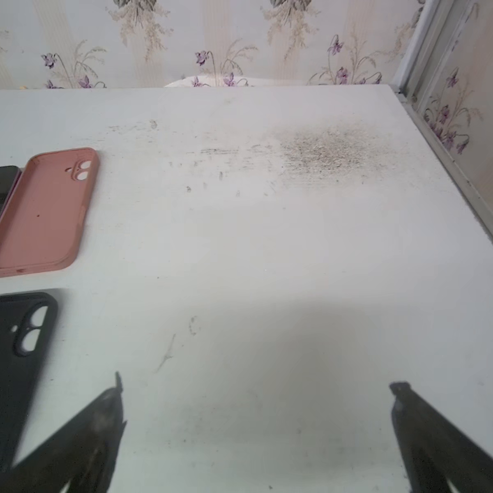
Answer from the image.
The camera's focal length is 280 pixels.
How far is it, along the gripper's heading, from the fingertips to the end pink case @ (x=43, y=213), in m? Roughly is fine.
0.20 meters.
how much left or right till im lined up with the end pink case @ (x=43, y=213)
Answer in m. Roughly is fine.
0.21 meters left.
